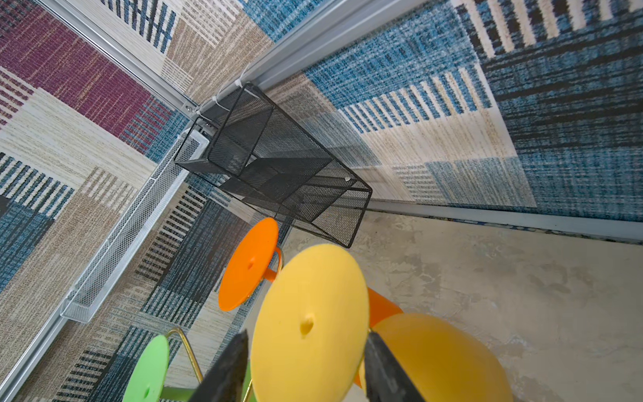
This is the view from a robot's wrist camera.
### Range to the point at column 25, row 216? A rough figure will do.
51 centimeters

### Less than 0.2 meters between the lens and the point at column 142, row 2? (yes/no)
No

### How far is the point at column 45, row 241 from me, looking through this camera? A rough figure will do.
53 centimeters

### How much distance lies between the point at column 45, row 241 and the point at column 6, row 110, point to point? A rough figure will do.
26 centimeters

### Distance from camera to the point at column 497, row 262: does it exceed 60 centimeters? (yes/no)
No

